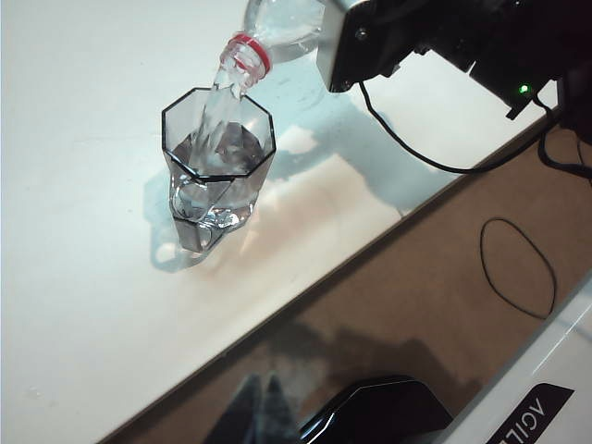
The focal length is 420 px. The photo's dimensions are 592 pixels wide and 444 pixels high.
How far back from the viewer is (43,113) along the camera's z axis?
0.390 m

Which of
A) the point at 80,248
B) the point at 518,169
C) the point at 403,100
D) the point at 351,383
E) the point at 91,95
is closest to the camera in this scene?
the point at 80,248

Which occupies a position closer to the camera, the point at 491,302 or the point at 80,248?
the point at 80,248

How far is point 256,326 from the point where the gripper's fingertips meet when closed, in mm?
256

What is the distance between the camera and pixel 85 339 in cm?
31.5

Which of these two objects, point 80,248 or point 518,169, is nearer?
point 80,248

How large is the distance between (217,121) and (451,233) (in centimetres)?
92.5

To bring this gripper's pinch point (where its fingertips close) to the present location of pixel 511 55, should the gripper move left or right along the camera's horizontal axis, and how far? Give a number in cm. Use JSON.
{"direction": "right", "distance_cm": 14.7}

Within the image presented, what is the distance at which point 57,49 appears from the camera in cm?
42.4

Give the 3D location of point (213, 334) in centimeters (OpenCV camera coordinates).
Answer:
(-7.2, 8.9, 33.5)

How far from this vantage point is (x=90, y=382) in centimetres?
30.4

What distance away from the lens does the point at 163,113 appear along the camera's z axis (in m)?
0.290

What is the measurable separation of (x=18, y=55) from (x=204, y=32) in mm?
187

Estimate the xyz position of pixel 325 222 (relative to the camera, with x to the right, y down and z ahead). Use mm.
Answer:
(20, -1, 398)

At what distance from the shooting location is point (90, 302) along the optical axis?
0.327m

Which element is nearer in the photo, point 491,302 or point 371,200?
point 371,200

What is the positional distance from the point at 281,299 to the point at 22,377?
7.66 inches

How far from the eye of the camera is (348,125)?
45.6 centimetres

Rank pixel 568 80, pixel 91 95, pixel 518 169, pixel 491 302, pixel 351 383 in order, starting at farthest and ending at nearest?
1. pixel 518 169
2. pixel 491 302
3. pixel 351 383
4. pixel 91 95
5. pixel 568 80

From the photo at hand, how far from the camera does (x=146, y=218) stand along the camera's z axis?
1.199 ft

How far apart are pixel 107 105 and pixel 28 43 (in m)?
0.110

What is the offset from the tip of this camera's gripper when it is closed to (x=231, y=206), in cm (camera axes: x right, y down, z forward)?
(-4.6, -5.0, 22.5)

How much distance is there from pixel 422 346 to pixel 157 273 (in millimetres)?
760

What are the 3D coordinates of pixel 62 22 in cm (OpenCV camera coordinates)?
(-25.2, -21.0, 43.9)

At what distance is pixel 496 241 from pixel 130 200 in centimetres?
101.7

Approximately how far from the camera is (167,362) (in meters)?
0.319

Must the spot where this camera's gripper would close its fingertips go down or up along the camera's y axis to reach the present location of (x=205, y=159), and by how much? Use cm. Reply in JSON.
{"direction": "up", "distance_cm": 8.3}
